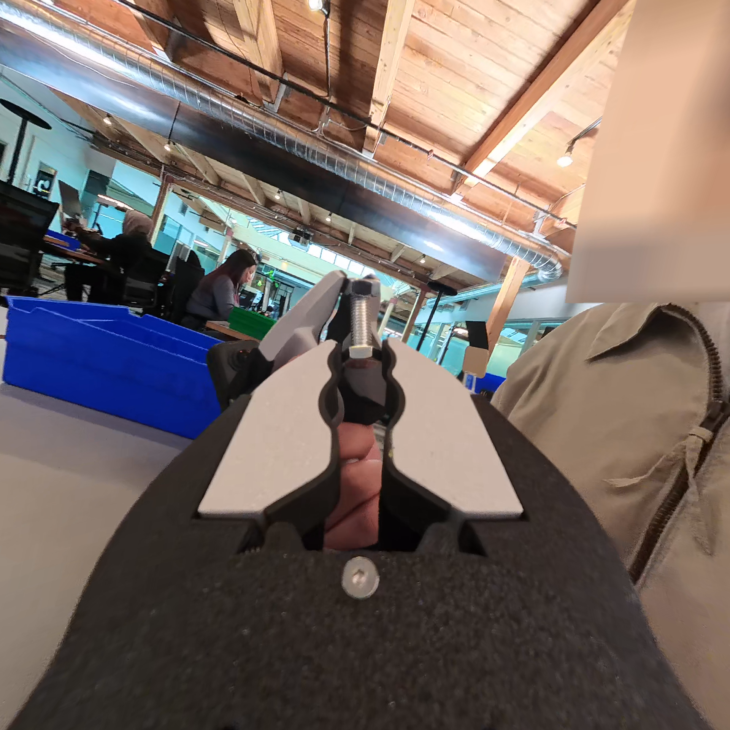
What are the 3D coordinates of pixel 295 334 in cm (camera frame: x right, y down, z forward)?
(-3.3, -1.5, 14.6)

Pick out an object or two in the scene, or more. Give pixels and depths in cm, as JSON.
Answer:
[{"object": "table", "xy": [71, 474], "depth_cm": 26.8}, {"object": "square nut", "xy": [358, 351], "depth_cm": 13.1}, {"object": "blue bin", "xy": [107, 355], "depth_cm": 36.0}]

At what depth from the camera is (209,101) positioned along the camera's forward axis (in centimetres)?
337.2

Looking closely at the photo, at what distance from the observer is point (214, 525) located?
60 millimetres

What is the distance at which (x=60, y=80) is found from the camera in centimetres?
369.5

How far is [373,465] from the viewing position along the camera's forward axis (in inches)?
6.92

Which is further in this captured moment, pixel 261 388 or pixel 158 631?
pixel 261 388

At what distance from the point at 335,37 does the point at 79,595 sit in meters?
4.073

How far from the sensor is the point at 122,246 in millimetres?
2979

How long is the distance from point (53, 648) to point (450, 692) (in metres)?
0.228

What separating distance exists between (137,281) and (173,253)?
70.3cm

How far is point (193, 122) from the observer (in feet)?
12.382

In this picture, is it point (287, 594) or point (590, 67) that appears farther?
point (590, 67)

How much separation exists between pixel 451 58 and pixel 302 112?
189.7 cm

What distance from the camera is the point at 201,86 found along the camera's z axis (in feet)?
10.990

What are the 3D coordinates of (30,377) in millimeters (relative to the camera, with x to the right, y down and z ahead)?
(-396, 15, 362)

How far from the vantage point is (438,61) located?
105.04 inches

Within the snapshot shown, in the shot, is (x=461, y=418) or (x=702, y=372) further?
(x=702, y=372)
